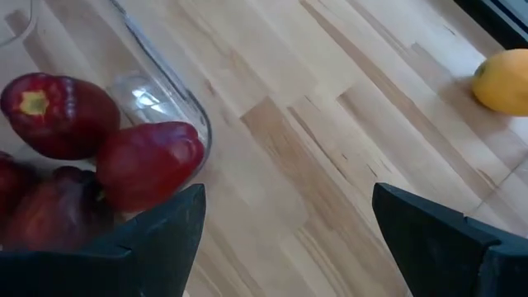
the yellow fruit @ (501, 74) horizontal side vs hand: right
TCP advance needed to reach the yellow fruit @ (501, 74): 16 centimeters
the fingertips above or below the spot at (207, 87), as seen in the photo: below
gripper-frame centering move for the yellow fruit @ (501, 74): right 20 centimeters, up 4 centimeters
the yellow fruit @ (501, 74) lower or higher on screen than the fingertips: higher
